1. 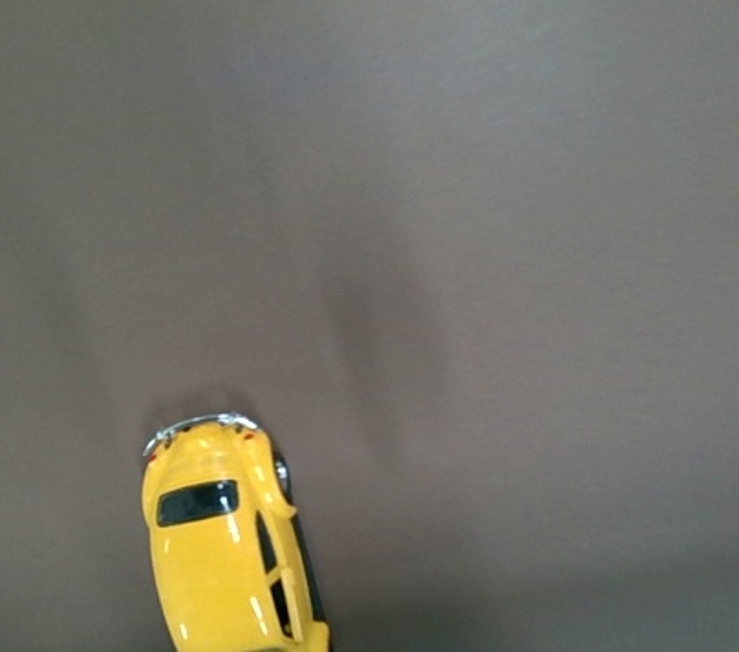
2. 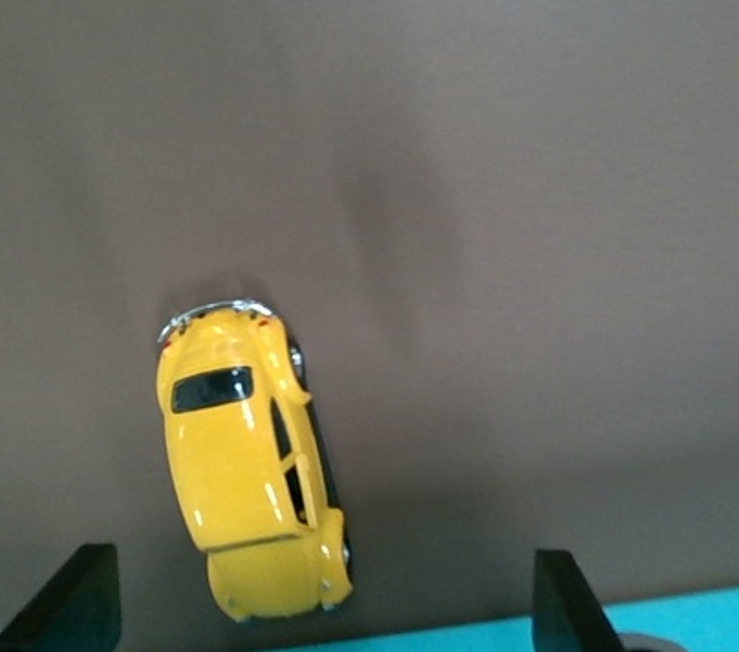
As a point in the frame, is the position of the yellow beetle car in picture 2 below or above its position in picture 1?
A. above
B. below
A.
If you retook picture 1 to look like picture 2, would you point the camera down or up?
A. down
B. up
A.
